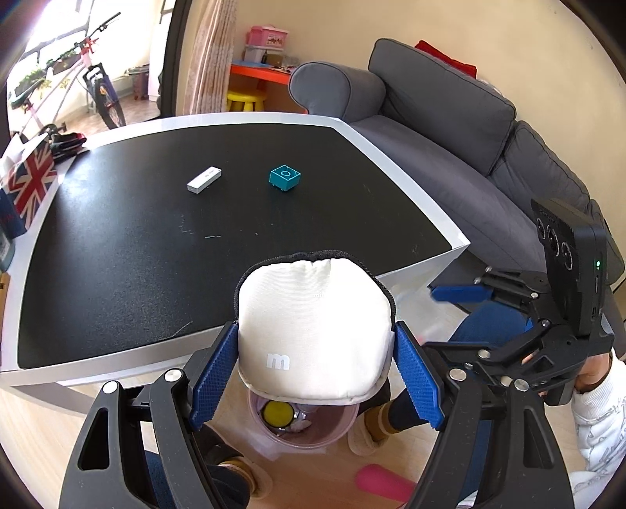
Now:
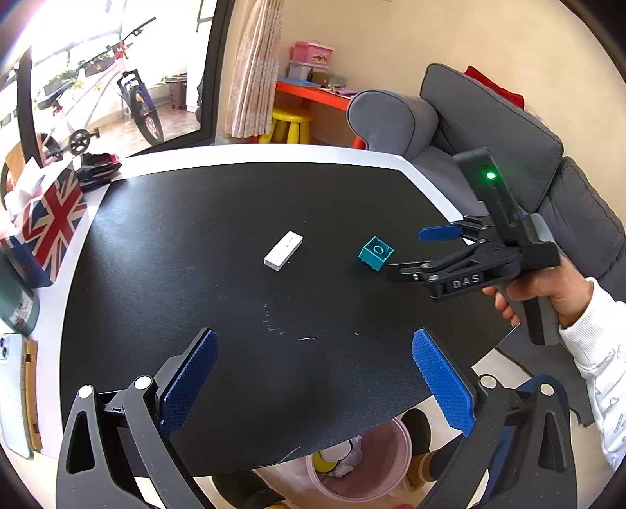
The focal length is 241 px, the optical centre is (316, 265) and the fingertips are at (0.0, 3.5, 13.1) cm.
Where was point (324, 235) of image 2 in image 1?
[243, 170]
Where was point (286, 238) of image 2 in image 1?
[208, 170]
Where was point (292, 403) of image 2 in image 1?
[190, 285]
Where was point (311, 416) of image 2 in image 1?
[205, 297]
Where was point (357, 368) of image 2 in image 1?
[252, 258]
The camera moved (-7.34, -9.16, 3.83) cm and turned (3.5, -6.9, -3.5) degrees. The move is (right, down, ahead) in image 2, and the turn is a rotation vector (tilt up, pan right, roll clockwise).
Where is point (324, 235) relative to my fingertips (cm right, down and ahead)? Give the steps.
Match in image 1: (243, 170)
Lens distortion: too large to triangulate
Depth by eye ≈ 32.0 cm
Right of the camera = (x - centre x) * depth / focal length = (324 - 316) * 32.0 / 241 = 1.1 cm
Down from the camera = (y - centre y) * depth / focal length = (235 - 265) * 32.0 / 241 = -4.0 cm
From the fingertips = (right, down, depth) - fingertips = (1.1, -4.0, 32.0) - (0.0, 3.5, 13.1) = (1.1, -7.5, 18.9) cm
Between the fingers? no
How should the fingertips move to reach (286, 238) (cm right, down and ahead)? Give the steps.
Match in image 1: (208, 170)
Lens distortion: too large to triangulate
Depth by eye ≈ 28.7 cm
Right of the camera = (x - centre x) * depth / focal length = (286 - 316) * 28.7 / 241 = -3.6 cm
Down from the camera = (y - centre y) * depth / focal length = (238 - 265) * 28.7 / 241 = -3.2 cm
From the fingertips = (right, down, depth) - fingertips = (-3.6, -3.2, 28.7) - (0.0, 3.5, 13.1) = (-3.6, -6.7, 15.6) cm
Between the fingers? no
